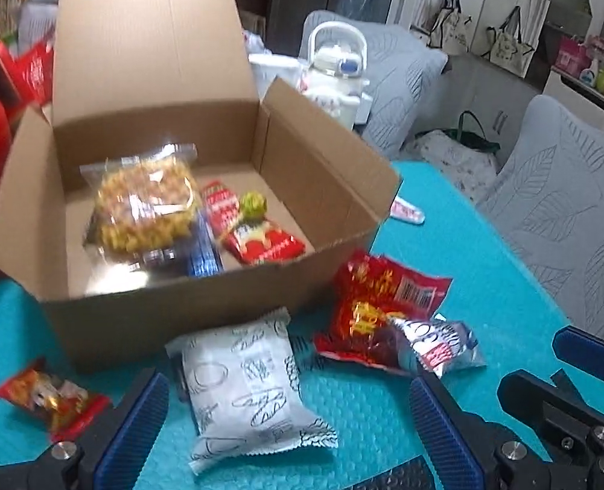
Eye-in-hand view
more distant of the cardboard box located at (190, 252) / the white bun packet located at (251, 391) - The cardboard box
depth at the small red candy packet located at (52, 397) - 17 cm
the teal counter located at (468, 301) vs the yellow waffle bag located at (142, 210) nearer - The yellow waffle bag
